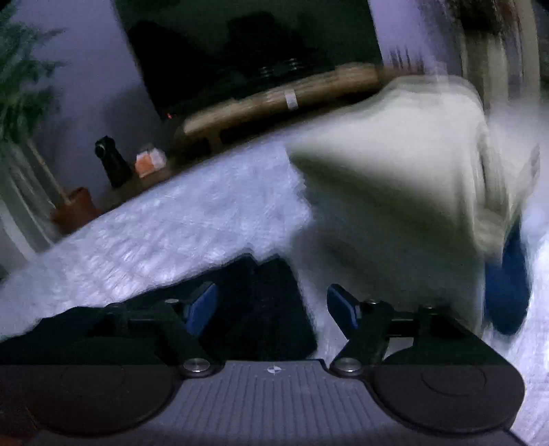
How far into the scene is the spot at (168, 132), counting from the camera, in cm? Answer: 120.8 centimetres.
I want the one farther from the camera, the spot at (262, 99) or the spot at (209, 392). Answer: The spot at (262, 99).
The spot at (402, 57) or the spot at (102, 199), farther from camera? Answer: The spot at (402, 57).
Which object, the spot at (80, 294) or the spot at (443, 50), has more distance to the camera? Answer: The spot at (443, 50).
